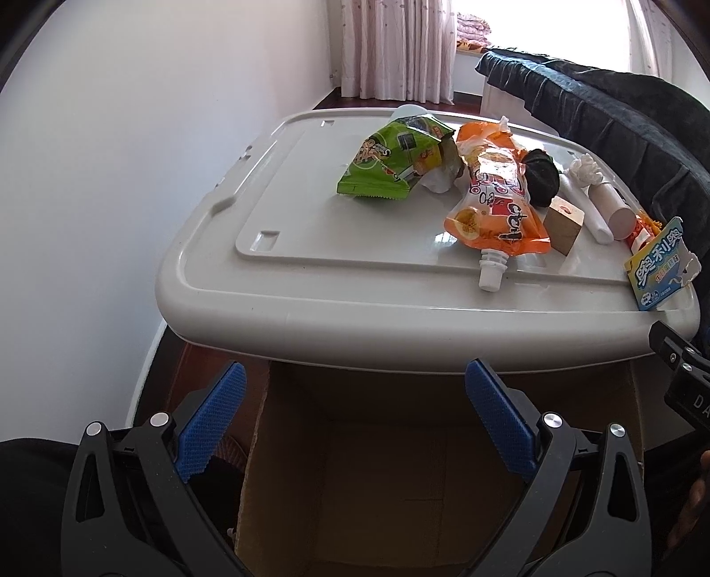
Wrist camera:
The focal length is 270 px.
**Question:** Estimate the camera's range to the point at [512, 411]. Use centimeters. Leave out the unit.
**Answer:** 6.9

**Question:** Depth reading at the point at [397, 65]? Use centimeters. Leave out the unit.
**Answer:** 137.0

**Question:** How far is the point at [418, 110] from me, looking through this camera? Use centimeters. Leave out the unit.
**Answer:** 27.8

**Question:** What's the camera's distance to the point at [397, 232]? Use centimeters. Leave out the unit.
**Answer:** 21.7

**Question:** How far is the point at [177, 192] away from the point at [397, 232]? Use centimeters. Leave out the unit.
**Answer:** 57.5

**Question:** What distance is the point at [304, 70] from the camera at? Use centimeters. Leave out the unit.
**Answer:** 105.5

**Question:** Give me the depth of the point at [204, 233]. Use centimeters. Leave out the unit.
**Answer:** 23.5

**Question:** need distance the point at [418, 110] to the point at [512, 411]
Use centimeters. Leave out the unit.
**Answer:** 33.2

